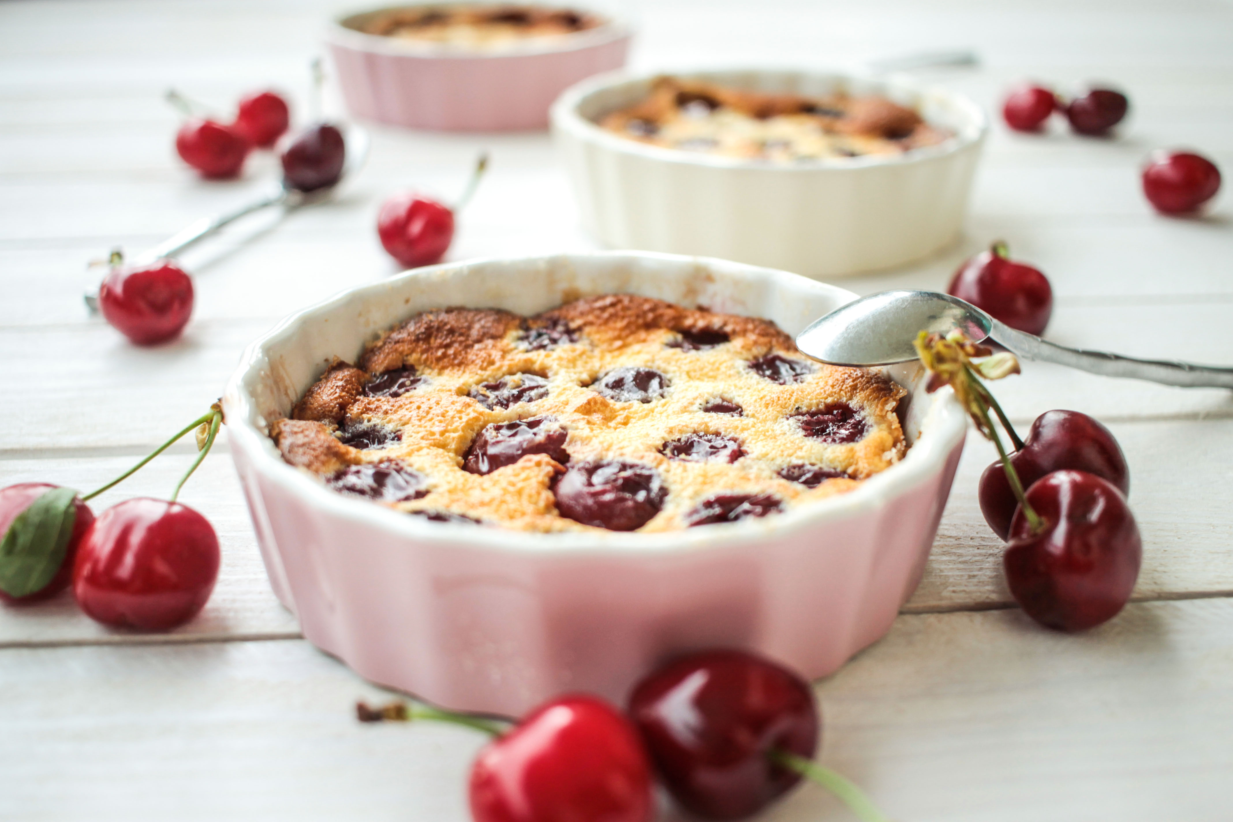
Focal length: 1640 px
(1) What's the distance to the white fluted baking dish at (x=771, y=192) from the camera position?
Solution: 42.4 cm.
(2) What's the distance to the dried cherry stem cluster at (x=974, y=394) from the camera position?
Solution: 27.9 cm.
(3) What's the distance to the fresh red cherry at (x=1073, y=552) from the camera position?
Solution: 27.5 cm.
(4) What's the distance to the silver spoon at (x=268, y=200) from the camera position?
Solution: 49.1 cm.
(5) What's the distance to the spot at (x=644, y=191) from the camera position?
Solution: 44.1 cm.
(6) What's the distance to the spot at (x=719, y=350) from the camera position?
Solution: 33.3 cm.
